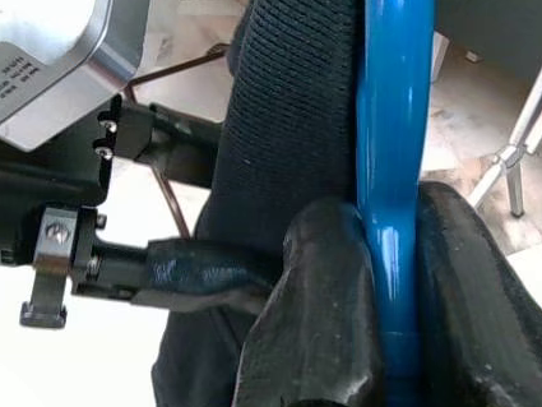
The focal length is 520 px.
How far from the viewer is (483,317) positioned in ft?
0.191

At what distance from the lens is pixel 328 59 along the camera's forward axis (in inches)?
3.57

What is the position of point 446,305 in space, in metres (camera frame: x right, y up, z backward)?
(0.022, -0.013, -0.062)

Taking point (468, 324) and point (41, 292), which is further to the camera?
point (41, 292)

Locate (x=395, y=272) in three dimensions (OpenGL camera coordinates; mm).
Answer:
(18, -10, -73)

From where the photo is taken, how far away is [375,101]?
2.89 inches

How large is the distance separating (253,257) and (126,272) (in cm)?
3.8

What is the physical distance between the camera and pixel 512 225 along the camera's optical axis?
1205 millimetres

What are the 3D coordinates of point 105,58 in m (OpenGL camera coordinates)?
(-0.034, 0.030, -0.109)

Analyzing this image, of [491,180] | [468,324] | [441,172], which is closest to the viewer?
[468,324]

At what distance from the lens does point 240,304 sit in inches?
5.66

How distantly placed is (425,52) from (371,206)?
0.076 ft

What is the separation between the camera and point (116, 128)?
0.173 metres

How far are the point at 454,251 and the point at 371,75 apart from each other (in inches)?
1.08

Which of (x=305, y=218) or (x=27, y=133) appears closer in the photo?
(x=305, y=218)

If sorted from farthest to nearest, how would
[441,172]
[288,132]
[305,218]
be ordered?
[441,172] > [288,132] > [305,218]

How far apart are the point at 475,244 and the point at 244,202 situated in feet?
0.218

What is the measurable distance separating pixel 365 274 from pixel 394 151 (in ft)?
0.062

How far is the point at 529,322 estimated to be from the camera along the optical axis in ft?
0.191

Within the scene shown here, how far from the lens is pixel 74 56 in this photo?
10.6 centimetres

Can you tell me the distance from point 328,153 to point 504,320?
53 millimetres

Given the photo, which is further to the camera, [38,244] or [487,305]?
[38,244]

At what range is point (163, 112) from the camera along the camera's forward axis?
18.8 cm
